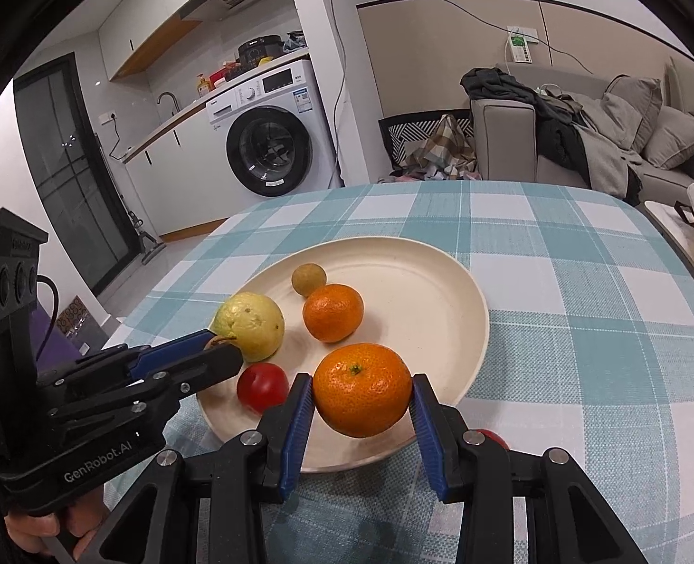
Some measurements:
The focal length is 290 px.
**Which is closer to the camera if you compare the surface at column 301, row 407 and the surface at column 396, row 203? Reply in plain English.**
It's the surface at column 301, row 407.

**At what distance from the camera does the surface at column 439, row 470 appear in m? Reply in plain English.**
I'd say 0.063 meters.

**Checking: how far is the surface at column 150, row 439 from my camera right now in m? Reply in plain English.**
Around 0.080 meters.

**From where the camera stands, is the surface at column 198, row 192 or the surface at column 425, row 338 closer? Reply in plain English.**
The surface at column 425, row 338, I think.

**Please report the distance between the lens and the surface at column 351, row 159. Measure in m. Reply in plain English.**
Roughly 1.241 meters from the viewpoint.

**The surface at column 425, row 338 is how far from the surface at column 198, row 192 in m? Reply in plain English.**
My estimate is 1.856 meters.

